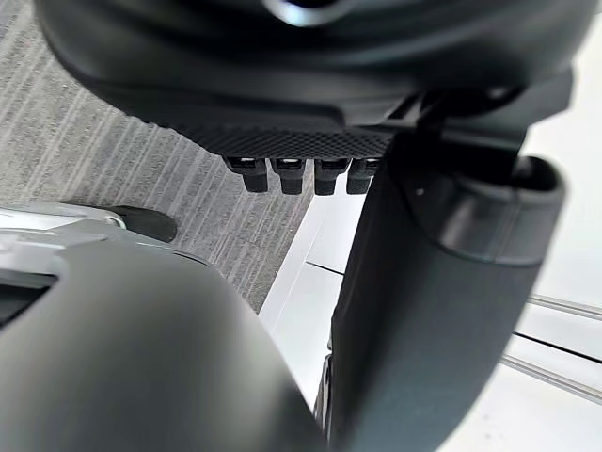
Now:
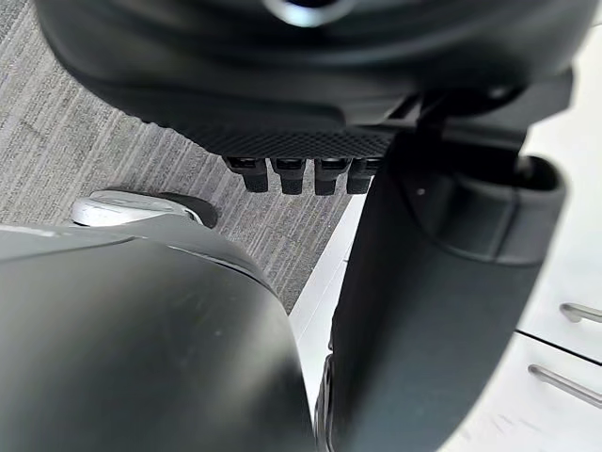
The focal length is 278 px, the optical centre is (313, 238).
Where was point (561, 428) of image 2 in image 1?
[490, 390]
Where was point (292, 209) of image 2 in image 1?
[253, 215]
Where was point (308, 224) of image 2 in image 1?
[270, 229]
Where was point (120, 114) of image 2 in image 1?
[70, 126]
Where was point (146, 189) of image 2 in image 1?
[99, 202]
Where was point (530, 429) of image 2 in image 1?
hidden
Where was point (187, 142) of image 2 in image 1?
[142, 153]
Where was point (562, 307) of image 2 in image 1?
hidden
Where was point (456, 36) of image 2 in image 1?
on the gripper
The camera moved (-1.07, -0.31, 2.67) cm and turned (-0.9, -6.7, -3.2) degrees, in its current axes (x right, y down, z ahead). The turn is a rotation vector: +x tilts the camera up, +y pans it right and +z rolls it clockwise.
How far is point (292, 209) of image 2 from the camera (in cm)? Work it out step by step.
In image 1: (253, 215)
Lens distortion: small
Corrected for the turn = (253, 215) rotated by (0.9, 6.7, 3.2) degrees = (288, 209)
Parallax in x = 288 - 292 = -4 px, too small to triangulate
Estimated depth: about 61.2 cm
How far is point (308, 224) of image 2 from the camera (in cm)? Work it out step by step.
In image 1: (270, 229)
Lens distortion: small
Corrected for the turn = (270, 229) rotated by (0.9, 6.7, 3.2) degrees = (303, 223)
Parallax in x = 303 - 308 = -5 px, too small to triangulate
Estimated depth: about 63.3 cm
